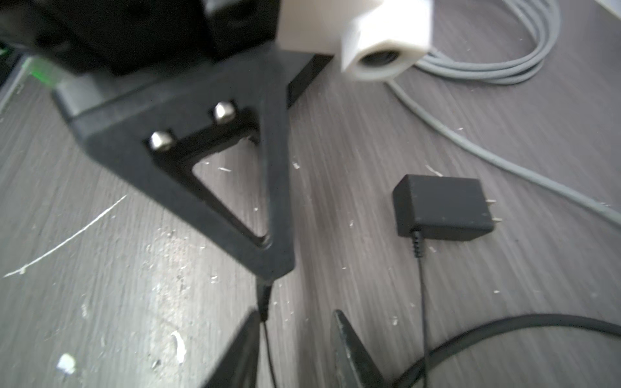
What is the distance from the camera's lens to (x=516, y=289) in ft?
0.461

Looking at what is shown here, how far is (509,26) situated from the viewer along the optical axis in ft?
0.895

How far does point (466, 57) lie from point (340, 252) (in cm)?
26.2

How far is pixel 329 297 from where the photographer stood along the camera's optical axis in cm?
13.7

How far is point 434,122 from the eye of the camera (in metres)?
0.194

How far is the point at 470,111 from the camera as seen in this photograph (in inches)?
8.21

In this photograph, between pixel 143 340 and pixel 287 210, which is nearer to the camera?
pixel 287 210

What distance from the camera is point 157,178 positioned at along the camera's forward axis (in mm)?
69

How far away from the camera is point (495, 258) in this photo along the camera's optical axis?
0.149m

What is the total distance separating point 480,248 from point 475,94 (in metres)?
0.155

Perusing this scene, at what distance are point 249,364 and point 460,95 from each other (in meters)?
0.273

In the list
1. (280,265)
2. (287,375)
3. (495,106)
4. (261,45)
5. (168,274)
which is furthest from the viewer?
(495,106)

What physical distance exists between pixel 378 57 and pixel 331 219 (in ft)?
0.319

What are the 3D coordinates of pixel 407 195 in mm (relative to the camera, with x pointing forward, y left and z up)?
(145, -74, 0)

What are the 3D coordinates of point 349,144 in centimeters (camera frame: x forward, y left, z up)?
(18.9, -4.5, 4.1)

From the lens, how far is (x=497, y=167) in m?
0.181

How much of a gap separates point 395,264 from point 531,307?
0.085 m

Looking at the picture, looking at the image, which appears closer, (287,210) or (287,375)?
(287,210)

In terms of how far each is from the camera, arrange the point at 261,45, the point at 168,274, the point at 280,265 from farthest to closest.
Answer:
the point at 168,274 > the point at 280,265 > the point at 261,45

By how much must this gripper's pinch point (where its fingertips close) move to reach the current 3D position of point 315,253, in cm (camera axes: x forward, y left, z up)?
(5.4, -1.3, 1.3)

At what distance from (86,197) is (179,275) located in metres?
0.099

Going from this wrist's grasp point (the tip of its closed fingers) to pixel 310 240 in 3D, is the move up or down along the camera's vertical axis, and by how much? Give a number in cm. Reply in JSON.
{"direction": "up", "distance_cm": 2.1}

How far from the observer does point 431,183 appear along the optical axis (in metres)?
0.144

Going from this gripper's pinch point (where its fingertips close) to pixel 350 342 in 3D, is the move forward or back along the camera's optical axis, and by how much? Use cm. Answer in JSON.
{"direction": "back", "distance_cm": 1.9}

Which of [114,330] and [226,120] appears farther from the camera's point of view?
[114,330]

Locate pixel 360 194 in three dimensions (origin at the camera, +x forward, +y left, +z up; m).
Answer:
(0.168, -0.049, 0.001)

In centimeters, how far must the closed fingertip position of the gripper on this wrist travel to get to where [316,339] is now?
4.5
